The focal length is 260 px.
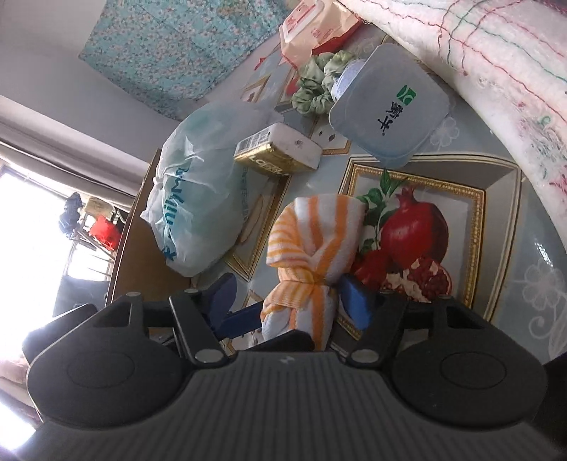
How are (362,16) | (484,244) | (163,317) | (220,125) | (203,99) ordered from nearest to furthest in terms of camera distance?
1. (163,317)
2. (484,244)
3. (362,16)
4. (220,125)
5. (203,99)

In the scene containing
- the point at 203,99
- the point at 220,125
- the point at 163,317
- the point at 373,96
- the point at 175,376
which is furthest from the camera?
the point at 203,99

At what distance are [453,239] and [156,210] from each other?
1.065ft

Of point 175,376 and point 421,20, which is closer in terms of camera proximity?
point 175,376

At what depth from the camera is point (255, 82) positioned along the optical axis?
1.707ft

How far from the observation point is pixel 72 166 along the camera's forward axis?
1.361 metres

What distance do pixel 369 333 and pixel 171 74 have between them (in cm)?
208.5

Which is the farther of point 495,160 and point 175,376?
point 495,160

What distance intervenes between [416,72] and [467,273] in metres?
0.112

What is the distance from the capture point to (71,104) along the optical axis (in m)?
1.251

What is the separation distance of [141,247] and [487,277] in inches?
16.26

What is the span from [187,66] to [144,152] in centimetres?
69.0

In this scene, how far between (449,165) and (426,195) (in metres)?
0.023

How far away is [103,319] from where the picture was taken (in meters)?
0.065

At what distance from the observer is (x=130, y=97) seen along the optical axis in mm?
1682

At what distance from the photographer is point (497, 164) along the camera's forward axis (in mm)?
104

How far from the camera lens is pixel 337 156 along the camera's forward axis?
8.74 inches

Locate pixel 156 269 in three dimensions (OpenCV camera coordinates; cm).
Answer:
(-19.8, 8.1, 36.2)

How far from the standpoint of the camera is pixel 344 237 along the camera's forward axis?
0.454 ft

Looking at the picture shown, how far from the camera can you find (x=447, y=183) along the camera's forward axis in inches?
5.05

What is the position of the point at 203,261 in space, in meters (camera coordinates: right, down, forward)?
(-0.098, 0.053, 0.296)

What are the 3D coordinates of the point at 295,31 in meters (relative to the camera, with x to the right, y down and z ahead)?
(0.010, -0.247, 0.294)

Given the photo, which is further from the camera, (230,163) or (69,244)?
(69,244)
